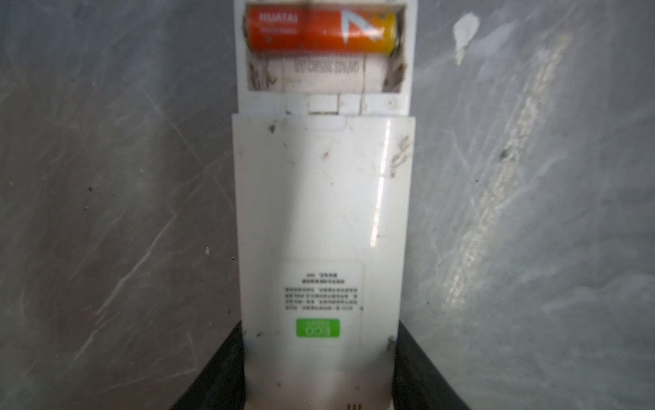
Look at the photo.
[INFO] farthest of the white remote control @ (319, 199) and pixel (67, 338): Pixel (67, 338)
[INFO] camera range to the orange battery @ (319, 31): 7cm
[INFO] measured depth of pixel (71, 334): 14cm
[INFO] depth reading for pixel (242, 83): 7cm
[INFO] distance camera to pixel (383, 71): 7cm
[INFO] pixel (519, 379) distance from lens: 9cm
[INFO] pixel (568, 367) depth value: 9cm
